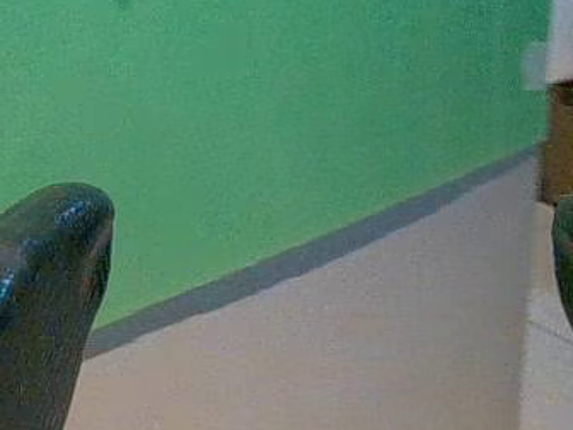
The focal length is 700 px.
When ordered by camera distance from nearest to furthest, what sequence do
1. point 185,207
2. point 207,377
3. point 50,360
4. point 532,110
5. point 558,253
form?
point 50,360 < point 558,253 < point 185,207 < point 207,377 < point 532,110

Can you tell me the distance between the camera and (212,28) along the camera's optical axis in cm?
41.1

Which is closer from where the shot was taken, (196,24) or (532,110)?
(196,24)

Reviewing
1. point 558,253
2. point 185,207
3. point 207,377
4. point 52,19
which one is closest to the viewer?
point 558,253

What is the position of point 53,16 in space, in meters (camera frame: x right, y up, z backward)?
(-0.121, 0.103, -0.353)

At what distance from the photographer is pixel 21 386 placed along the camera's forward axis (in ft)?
0.238

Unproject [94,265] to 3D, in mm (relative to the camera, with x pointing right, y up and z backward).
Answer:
(-26, -7, -95)

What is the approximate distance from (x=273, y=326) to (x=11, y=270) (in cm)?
48.5

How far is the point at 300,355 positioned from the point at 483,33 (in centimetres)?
30.1

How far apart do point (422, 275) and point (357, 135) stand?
183 millimetres

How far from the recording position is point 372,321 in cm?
61.9

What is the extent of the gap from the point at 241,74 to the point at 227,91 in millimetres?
14

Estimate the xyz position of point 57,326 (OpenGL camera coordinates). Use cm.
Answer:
(-2.7, -1.3, -8.2)

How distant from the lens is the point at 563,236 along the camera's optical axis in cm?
10.0

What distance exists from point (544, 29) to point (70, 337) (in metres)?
0.593

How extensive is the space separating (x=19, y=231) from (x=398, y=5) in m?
0.453

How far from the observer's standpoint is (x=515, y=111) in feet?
2.012

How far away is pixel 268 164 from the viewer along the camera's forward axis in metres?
0.473

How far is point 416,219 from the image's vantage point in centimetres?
60.9

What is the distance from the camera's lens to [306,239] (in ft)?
1.709

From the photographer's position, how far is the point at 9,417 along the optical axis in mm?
70

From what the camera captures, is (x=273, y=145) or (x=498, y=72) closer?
(x=273, y=145)

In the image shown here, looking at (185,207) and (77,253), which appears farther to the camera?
(185,207)
